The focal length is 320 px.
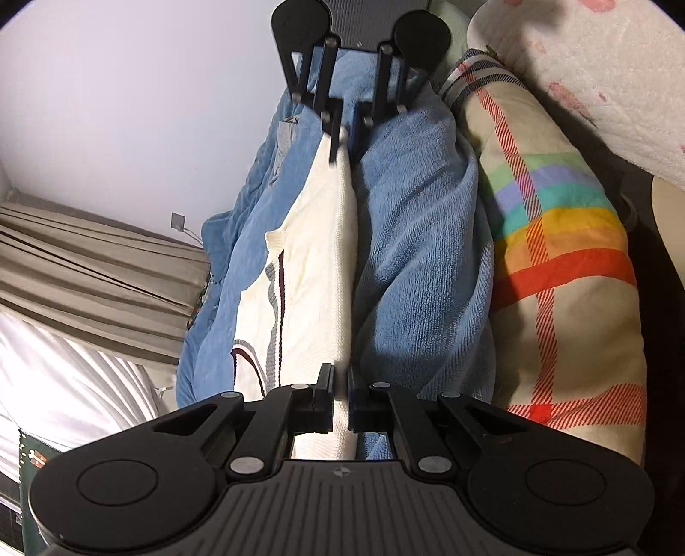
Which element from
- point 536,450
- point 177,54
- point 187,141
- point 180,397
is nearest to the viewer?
point 536,450

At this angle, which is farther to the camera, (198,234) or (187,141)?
(198,234)

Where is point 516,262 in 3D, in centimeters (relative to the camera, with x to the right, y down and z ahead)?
(9.9, -2.0, 16.3)

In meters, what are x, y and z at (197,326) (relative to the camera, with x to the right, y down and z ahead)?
(-0.790, 0.156, 1.593)

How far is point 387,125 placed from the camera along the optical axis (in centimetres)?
23.3

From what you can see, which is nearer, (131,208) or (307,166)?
(307,166)

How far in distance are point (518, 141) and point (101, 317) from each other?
7.164 feet

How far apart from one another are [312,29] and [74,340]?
2119 mm

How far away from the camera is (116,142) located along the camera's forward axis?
3.944 ft

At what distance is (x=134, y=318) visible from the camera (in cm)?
169.4

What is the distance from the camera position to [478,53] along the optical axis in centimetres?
24.1

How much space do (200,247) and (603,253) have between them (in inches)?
89.05

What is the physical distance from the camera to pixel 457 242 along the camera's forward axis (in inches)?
6.45

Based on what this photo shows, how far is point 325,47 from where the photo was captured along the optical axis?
0.592ft

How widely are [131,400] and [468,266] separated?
6.744 ft

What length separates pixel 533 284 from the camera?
14.9 cm

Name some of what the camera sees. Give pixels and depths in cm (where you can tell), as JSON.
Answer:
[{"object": "plaid blanket", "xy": [564, 256], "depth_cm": 13.6}, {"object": "blue towel", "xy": [420, 256]}, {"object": "fuzzy white-and-pink cover", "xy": [577, 64]}, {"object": "cream knit sweater", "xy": [317, 265]}]

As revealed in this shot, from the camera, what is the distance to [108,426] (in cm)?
143.6
